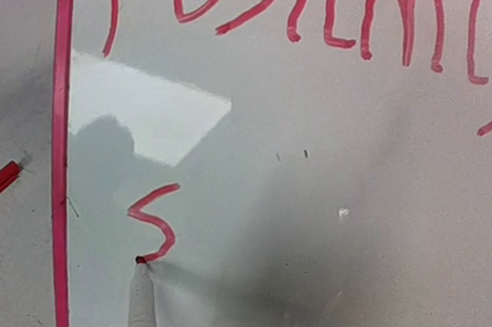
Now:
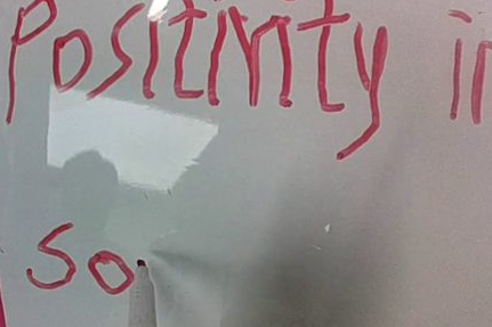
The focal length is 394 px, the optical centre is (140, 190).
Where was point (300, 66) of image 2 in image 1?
[452, 32]
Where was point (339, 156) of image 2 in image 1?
[479, 133]
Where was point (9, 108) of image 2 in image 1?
[109, 37]
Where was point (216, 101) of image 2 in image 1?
[368, 55]
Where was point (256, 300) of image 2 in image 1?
[375, 282]
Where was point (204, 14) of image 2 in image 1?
out of view
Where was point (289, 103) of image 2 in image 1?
[440, 68]
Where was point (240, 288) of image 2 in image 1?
[362, 269]
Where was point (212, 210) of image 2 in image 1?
[349, 177]
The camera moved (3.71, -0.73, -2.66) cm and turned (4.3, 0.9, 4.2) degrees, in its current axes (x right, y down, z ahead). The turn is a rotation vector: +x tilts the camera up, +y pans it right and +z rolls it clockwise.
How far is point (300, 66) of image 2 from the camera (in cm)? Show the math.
In image 1: (452, 32)
Lens distortion: too large to triangulate
Depth ≈ 11.8 cm
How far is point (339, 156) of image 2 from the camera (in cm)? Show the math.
In image 1: (479, 133)
Lens distortion: too large to triangulate
Depth ≈ 12.1 cm
